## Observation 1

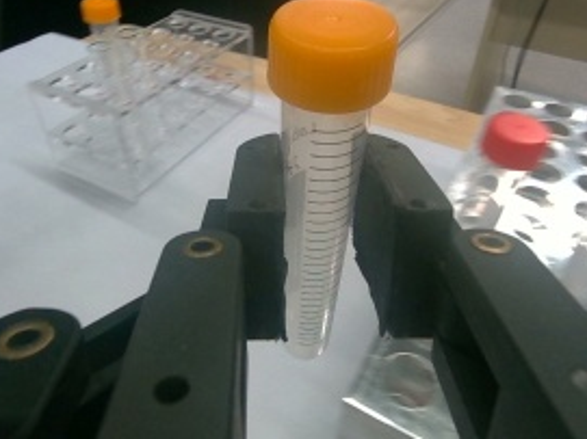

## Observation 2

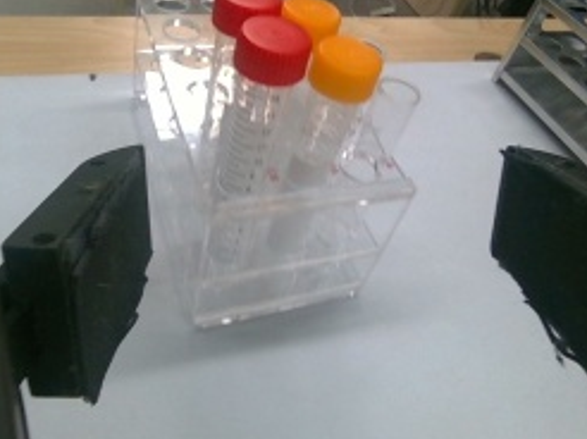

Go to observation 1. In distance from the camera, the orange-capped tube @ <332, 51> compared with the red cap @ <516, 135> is closer.
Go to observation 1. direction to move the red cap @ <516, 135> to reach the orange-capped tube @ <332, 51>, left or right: left
